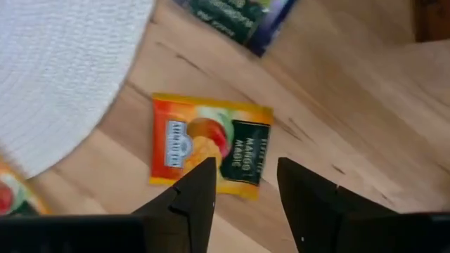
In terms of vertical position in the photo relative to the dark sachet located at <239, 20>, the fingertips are further down.
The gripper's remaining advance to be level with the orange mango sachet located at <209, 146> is 40 millimetres.
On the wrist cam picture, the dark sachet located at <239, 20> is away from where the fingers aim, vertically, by 67 millimetres up.
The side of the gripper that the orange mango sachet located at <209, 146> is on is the left.
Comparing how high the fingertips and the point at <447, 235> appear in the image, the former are higher.
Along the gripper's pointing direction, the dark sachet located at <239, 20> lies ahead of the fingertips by 44 millimetres.
